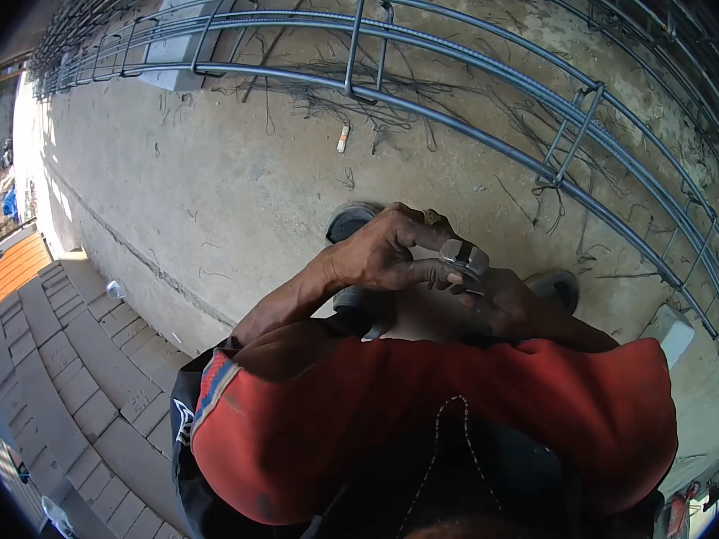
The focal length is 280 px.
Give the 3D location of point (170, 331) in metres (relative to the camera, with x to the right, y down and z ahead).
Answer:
(-0.748, 0.245, 0.890)

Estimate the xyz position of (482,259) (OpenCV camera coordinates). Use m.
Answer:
(0.086, -0.007, 0.180)

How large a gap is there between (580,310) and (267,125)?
655 millimetres

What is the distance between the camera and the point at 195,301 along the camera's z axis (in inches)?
29.28

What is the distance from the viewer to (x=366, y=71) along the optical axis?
13.17 inches

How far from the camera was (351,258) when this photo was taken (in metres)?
0.23

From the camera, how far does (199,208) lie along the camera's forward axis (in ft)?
1.85

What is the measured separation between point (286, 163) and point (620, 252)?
2.022 ft

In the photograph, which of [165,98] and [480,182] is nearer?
[480,182]

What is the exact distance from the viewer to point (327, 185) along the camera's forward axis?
1.464ft

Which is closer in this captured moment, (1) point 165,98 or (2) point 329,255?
(2) point 329,255

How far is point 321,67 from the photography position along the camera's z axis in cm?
33.9

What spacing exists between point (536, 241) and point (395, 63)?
349 mm

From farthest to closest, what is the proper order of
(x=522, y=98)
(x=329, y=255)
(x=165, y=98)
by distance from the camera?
(x=165, y=98), (x=522, y=98), (x=329, y=255)

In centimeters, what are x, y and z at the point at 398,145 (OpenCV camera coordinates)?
(5.6, -18.4, 37.9)

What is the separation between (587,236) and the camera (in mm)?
339

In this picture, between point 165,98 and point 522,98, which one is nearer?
point 522,98

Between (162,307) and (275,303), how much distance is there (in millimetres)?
860

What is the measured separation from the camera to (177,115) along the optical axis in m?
0.46

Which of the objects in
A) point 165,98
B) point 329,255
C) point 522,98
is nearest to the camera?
point 329,255

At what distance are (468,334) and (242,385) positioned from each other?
410 mm

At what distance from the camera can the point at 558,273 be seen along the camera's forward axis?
0.37 meters

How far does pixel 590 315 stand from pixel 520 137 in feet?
1.16
